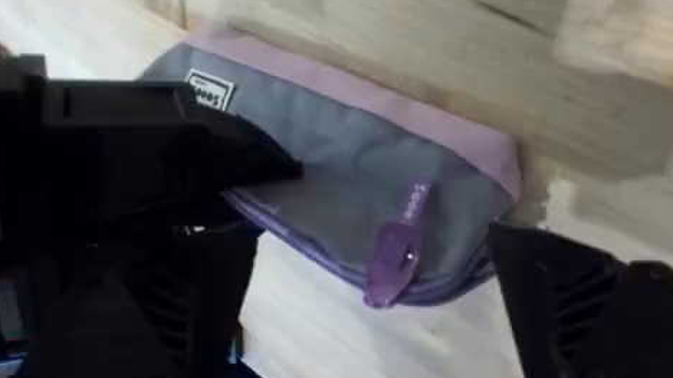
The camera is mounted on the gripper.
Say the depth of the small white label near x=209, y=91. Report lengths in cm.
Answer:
28.2
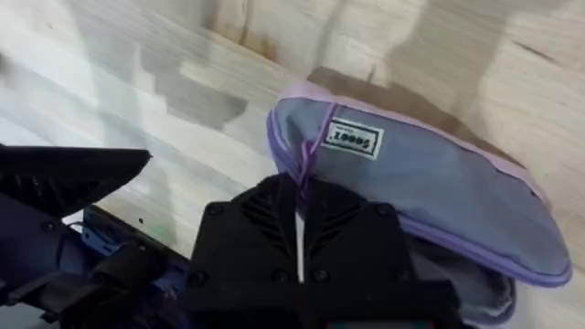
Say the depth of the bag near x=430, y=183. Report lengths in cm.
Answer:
21.3
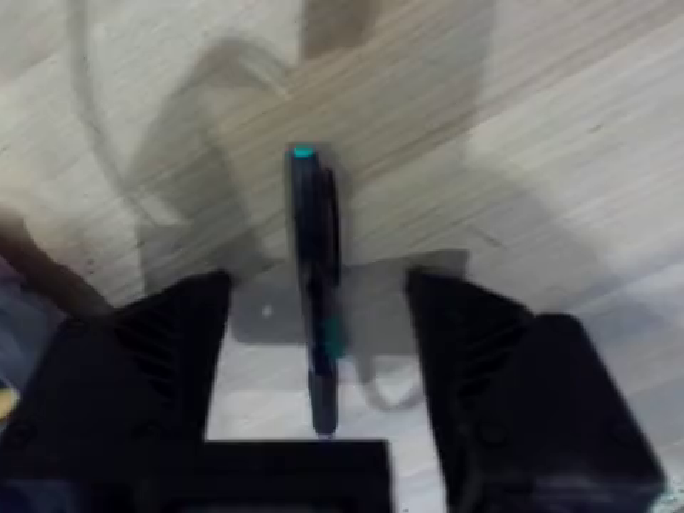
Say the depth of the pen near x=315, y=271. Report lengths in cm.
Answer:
19.1
